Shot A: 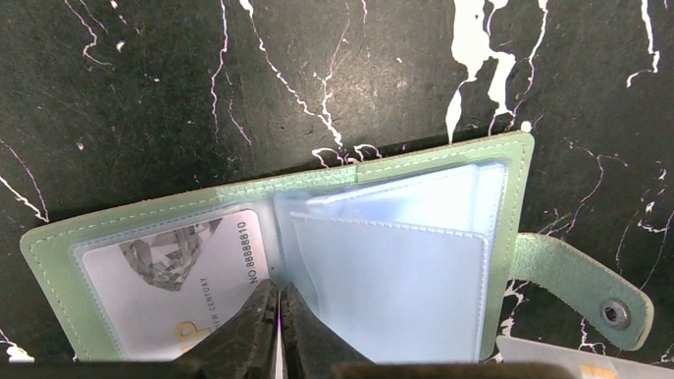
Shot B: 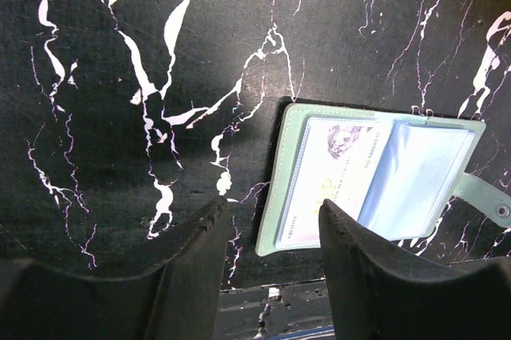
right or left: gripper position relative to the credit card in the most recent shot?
Left.
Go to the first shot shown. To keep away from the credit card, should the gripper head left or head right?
Right.
